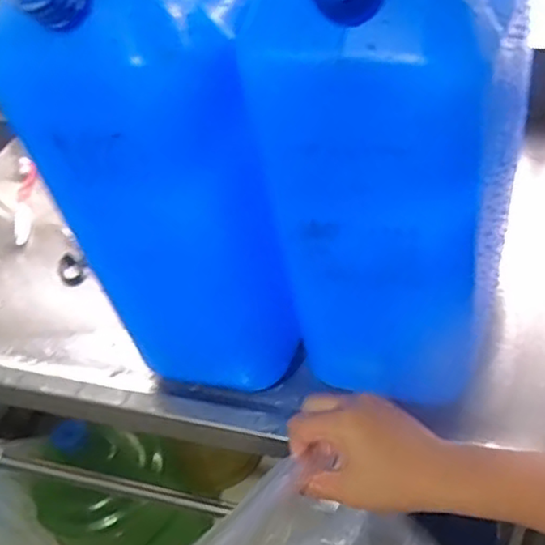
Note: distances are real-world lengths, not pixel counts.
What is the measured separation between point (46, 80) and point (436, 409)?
43.3cm

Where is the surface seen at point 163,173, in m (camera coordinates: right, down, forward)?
(-0.076, -0.069, 0.477)

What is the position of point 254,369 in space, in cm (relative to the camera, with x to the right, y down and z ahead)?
(-1.6, 9.8, 64.3)

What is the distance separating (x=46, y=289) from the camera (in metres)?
0.838

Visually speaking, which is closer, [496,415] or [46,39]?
[46,39]

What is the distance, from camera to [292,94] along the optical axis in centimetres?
41.5

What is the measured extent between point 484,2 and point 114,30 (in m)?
0.227

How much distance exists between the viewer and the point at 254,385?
65.3 centimetres

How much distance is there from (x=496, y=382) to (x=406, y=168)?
299 millimetres

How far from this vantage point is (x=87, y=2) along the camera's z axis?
0.417m

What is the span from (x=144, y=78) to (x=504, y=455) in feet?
1.111

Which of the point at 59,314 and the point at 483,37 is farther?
the point at 59,314

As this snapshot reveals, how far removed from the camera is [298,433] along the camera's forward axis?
17.23 inches

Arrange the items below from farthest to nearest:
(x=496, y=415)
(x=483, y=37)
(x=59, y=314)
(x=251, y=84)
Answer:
1. (x=59, y=314)
2. (x=496, y=415)
3. (x=251, y=84)
4. (x=483, y=37)

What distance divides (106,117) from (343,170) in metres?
0.161

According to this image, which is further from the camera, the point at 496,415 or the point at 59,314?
the point at 59,314

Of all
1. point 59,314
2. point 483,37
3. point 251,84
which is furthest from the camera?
point 59,314

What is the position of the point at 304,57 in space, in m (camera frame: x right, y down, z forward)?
(0.021, -0.128, 0.397)

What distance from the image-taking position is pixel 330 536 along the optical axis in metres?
0.474

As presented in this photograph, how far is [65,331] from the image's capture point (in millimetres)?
784

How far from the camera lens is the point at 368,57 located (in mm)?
378

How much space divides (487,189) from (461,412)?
251mm

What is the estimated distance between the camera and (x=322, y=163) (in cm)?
43.7
